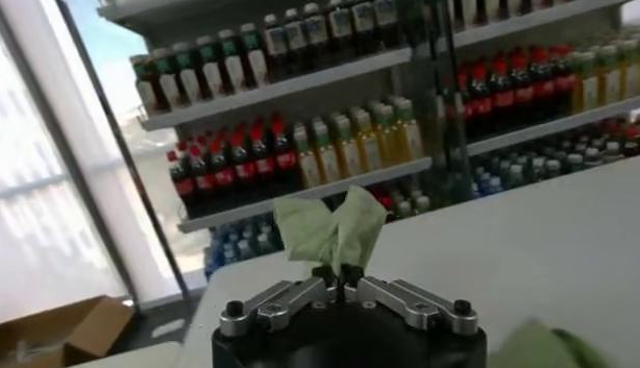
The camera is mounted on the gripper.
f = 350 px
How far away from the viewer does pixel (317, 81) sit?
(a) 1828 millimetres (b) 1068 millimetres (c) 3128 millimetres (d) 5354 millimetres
b

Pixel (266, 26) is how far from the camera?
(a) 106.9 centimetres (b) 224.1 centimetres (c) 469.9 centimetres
a

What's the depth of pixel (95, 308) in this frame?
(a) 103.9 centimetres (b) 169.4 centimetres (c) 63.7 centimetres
b

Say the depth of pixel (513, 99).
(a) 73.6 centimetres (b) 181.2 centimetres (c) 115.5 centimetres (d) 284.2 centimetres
c

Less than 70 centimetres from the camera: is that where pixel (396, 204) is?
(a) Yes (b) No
b

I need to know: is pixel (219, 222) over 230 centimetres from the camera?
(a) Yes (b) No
b

